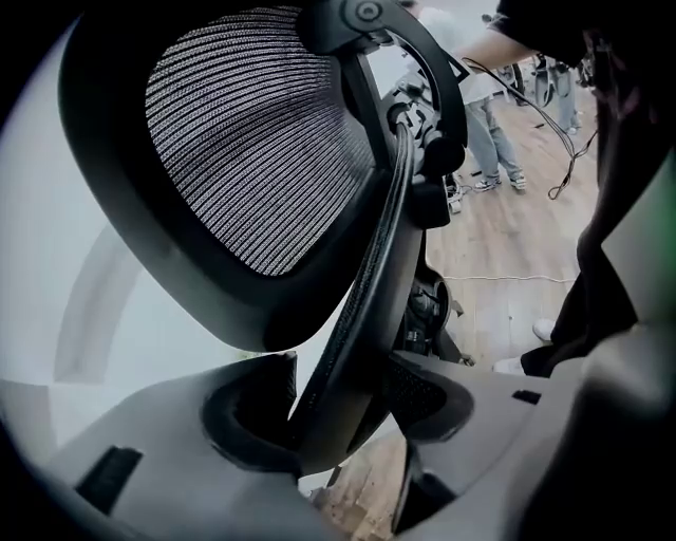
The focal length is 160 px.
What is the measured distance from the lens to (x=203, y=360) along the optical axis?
534 millimetres

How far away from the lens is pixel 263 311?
0.118 m

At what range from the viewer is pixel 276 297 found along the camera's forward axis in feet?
0.399

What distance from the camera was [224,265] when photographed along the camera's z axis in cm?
10.5

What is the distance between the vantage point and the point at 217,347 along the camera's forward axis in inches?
23.35

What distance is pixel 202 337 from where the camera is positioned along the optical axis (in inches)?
21.84

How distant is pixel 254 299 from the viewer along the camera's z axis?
0.374 feet
